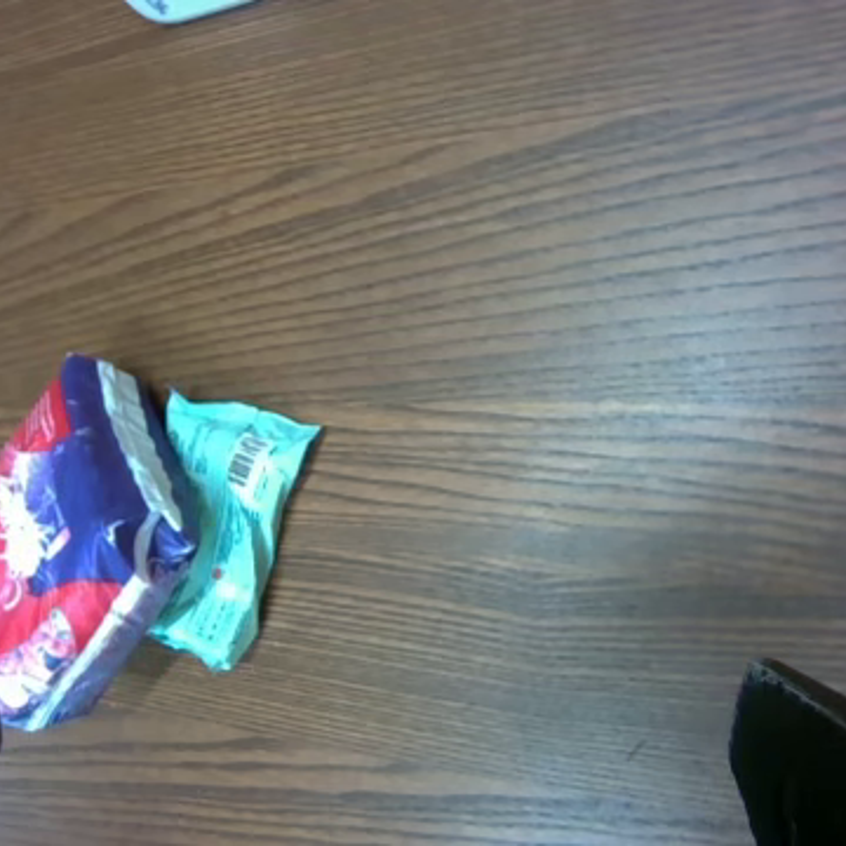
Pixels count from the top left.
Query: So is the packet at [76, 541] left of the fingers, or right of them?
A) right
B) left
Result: B)
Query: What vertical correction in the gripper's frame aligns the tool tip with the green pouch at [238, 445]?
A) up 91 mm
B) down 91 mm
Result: B)
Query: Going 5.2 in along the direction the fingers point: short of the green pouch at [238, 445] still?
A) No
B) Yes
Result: B)
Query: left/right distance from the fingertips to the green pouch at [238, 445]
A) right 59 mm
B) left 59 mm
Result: B)
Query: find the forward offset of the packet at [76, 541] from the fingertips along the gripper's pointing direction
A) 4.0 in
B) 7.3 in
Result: B)
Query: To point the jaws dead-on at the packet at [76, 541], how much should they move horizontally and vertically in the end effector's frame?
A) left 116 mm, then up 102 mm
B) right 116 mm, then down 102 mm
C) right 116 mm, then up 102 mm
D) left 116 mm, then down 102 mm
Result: D)
